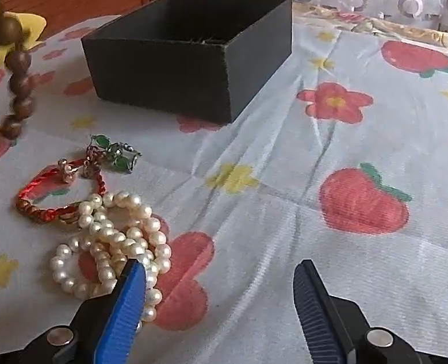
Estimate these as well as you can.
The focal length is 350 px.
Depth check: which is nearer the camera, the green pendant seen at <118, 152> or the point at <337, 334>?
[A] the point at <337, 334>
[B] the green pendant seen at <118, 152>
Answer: [A] the point at <337, 334>
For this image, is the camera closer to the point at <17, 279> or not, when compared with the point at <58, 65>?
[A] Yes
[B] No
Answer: [A] Yes
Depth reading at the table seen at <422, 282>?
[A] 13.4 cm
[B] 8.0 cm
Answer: [A] 13.4 cm
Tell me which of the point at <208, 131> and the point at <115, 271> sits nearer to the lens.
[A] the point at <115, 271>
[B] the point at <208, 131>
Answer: [A] the point at <115, 271>
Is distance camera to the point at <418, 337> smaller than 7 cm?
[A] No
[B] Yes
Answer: [A] No
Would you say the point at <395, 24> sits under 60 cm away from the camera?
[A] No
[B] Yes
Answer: [A] No
